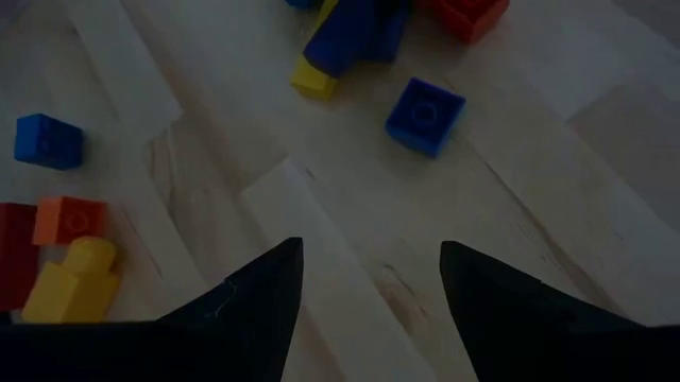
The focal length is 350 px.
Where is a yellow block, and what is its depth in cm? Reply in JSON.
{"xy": [71, 296], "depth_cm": 21.0}
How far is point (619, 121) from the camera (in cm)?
18.0
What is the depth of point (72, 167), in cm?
26.2
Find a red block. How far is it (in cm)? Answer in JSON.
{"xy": [19, 254], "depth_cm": 24.6}
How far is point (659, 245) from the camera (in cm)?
16.6
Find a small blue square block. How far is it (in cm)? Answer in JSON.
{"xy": [428, 109], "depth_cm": 18.7}
